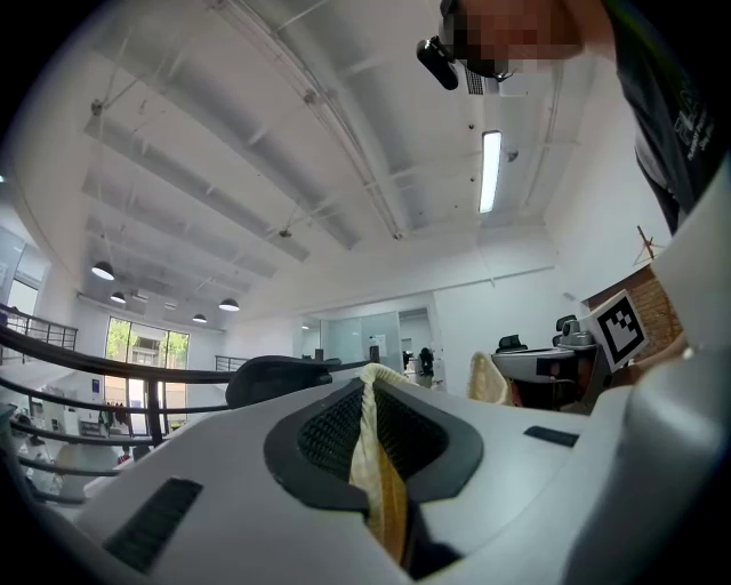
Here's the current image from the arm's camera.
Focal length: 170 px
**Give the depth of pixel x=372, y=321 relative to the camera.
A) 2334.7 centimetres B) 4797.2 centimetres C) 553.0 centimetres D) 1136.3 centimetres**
C

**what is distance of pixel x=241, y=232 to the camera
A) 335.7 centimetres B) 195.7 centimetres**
A

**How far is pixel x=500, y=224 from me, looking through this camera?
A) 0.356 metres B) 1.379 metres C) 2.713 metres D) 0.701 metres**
C

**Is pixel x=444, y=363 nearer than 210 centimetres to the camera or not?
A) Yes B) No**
B

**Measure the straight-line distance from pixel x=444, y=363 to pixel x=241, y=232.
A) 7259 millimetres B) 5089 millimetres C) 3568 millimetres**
B

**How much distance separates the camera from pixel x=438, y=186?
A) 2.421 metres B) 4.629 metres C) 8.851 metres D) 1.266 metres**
A

